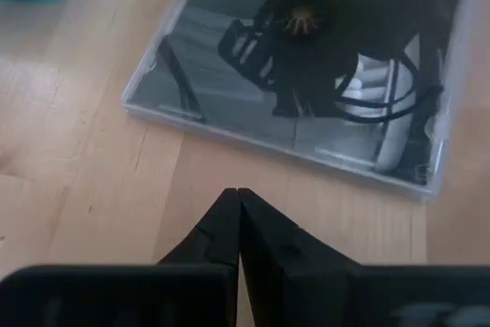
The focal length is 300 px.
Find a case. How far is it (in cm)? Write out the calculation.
Pixel: (313, 74)
Opposite edges: (159, 28), (458, 96)
Size in pixels = √((458 - 159)² + (96 - 28)²) = 307 px
Actual size ≈ 12.8 cm
Depth = focal length · actual size / size in pixels = 300 · 12.8 / 307 = 12.5 cm
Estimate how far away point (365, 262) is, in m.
0.097
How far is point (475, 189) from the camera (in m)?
0.099
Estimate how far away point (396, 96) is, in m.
0.113
